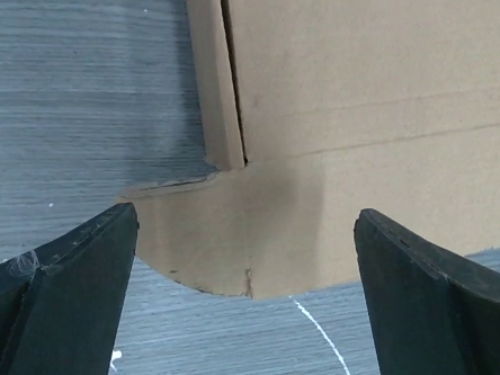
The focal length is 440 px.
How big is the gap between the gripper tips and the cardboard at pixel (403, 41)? 97 mm
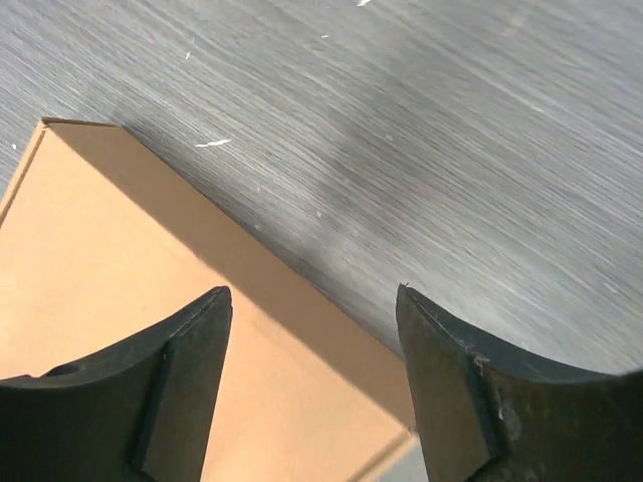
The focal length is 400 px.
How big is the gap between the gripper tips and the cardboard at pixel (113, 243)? 129 mm
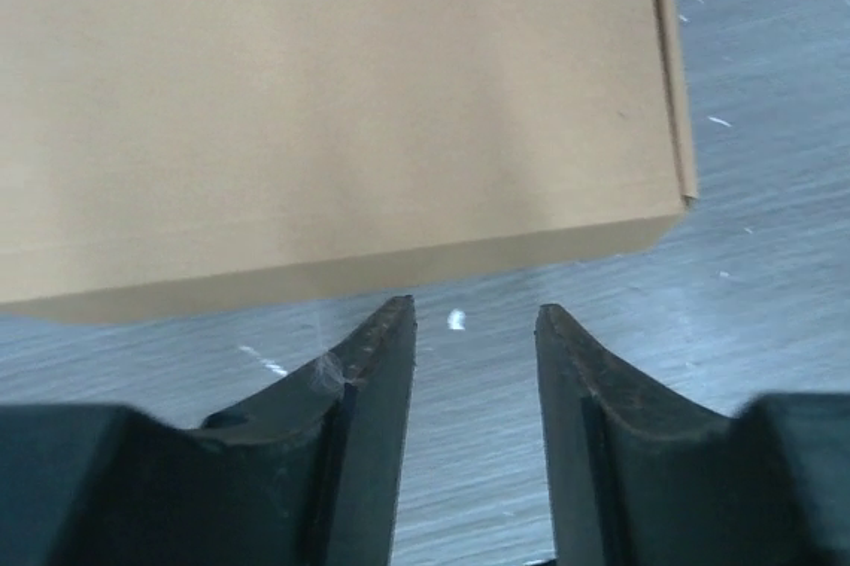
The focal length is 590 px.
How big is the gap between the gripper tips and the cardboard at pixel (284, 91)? 104 mm
